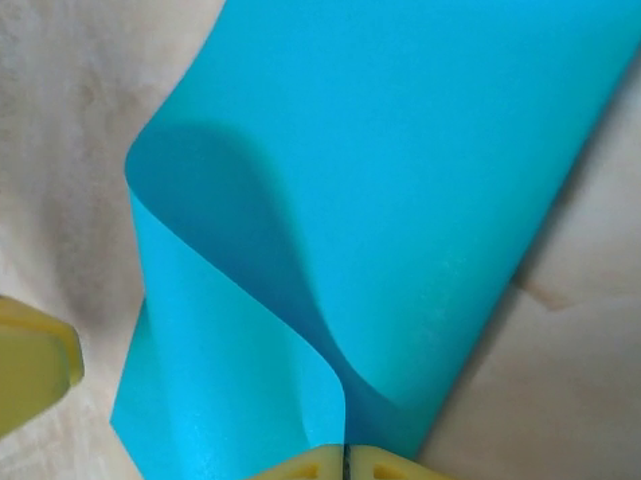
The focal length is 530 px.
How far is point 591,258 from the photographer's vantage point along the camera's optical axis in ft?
0.231

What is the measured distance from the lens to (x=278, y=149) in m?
0.108

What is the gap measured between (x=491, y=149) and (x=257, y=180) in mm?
51

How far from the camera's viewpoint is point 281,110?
0.108 m

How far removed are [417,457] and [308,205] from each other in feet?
0.165

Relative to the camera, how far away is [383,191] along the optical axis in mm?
91

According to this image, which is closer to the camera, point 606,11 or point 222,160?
point 606,11

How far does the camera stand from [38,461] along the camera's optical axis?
0.766 feet

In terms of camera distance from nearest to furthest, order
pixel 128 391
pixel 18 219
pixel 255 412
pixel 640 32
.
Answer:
pixel 640 32 → pixel 255 412 → pixel 128 391 → pixel 18 219

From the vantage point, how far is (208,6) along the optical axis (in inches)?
5.28

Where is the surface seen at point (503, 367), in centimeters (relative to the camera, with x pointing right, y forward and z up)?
(2.8, 7.9, -2.0)

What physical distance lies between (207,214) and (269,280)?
1.00 inches

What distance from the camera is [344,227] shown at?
0.315 feet

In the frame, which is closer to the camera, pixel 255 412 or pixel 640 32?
pixel 640 32

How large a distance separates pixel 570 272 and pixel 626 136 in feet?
0.063

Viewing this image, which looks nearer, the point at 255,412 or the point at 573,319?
the point at 573,319

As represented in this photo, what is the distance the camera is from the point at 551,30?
7.2 centimetres

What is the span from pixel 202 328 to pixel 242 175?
1.43 inches

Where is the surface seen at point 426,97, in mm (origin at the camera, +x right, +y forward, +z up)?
(17, 85, 23)

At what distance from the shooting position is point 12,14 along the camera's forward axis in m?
0.239

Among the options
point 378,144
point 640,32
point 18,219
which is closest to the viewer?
point 640,32

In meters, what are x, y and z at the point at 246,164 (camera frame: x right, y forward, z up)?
(-0.016, 0.115, 0.016)

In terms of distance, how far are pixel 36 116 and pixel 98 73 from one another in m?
0.059
